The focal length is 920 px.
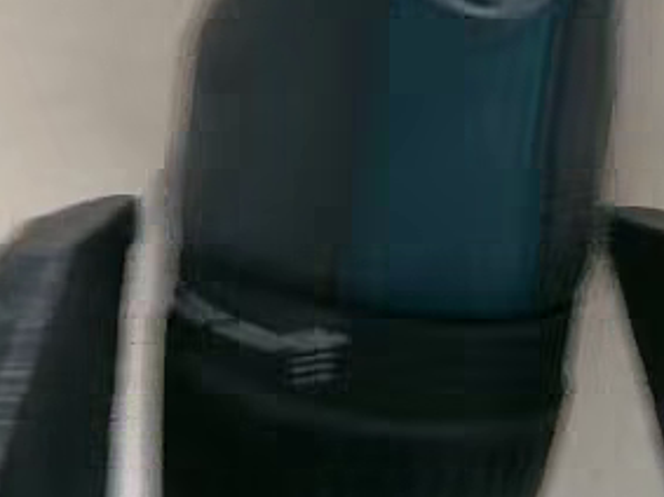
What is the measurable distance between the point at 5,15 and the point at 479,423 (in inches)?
2.71

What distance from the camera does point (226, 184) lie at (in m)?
0.080

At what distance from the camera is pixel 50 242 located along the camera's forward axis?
8.1 centimetres

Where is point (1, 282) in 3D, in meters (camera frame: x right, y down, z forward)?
(-0.027, 0.003, 0.075)

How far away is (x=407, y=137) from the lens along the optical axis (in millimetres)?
75

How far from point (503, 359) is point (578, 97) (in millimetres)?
24

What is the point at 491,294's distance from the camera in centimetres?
8.2

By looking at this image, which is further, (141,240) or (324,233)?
(141,240)

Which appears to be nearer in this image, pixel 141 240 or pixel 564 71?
pixel 564 71

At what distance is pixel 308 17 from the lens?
7.3cm

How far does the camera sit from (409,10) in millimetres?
72

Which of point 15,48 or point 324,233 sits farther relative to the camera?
point 15,48

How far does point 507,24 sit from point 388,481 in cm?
4.1

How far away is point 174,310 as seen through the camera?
88 millimetres

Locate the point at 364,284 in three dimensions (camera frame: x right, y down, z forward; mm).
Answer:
(3, 3, 79)

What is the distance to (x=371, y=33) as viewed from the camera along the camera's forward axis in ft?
0.237

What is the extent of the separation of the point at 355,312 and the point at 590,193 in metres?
0.024

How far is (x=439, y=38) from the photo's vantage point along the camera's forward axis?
0.073m

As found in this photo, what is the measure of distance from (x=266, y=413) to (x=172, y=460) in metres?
0.013

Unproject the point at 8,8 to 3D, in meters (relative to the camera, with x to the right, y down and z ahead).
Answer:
(-0.038, -0.028, 0.103)
